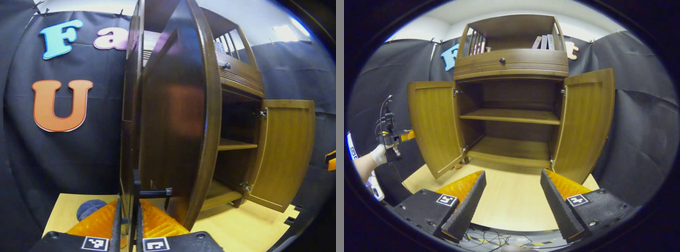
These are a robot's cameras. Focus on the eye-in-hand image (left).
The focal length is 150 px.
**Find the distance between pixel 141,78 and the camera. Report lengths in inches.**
Looks like 12.5 inches.

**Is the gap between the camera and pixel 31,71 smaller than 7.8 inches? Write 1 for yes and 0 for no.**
0

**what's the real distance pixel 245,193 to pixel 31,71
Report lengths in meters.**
It's about 1.227 meters.

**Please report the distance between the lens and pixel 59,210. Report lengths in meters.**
0.365 meters, roughly.

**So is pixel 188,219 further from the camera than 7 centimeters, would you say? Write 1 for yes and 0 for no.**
1

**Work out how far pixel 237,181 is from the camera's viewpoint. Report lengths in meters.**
Approximately 0.614 meters.

